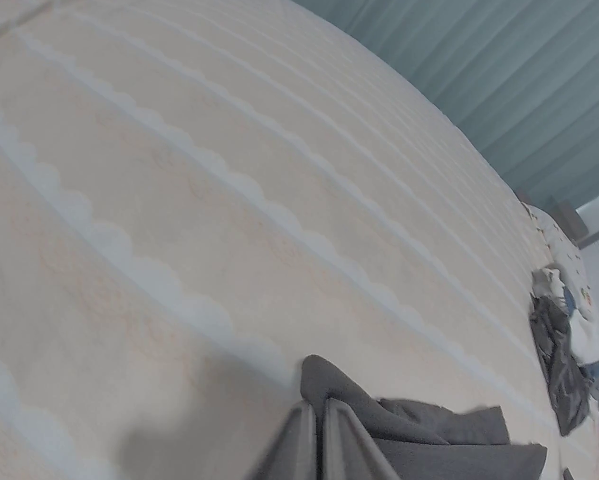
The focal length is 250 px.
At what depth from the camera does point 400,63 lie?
1.118 meters

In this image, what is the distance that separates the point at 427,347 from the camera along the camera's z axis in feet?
0.483

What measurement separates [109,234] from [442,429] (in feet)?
0.668

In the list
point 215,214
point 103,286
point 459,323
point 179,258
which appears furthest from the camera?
point 459,323

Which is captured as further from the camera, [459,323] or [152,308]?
[459,323]

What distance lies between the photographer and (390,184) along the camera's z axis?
24.2 cm

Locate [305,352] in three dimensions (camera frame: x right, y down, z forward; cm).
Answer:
(0.2, 5.3, 11.0)

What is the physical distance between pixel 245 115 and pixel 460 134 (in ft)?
3.231

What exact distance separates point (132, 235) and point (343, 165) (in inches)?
6.80

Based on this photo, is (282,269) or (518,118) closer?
(282,269)

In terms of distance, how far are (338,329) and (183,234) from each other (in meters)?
0.093

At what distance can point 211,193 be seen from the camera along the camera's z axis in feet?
0.445

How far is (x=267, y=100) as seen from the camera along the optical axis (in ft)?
0.722

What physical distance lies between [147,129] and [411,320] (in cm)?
21.5

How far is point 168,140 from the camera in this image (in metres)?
0.142

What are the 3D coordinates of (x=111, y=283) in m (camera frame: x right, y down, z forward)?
(-0.079, 0.016, 0.088)

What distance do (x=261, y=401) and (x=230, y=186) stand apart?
0.115m

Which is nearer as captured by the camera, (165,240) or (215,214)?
(165,240)

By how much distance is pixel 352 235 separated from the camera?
0.561 ft

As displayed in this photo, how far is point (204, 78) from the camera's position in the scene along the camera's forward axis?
19.7 centimetres

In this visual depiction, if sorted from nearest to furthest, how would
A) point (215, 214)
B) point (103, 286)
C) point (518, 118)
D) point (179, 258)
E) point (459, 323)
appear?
point (103, 286) < point (179, 258) < point (215, 214) < point (459, 323) < point (518, 118)

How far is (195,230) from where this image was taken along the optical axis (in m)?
0.119

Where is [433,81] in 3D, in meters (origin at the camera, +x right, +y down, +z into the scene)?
(0.681, -0.862, 1.097)
